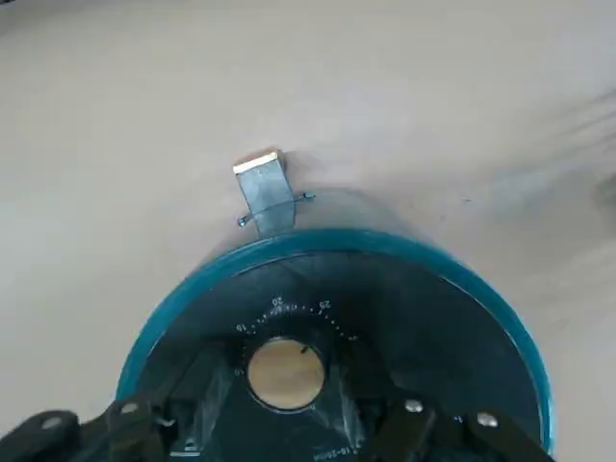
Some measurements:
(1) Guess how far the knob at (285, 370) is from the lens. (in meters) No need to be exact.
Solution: 0.14 m
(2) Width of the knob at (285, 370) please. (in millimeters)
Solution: 30 mm
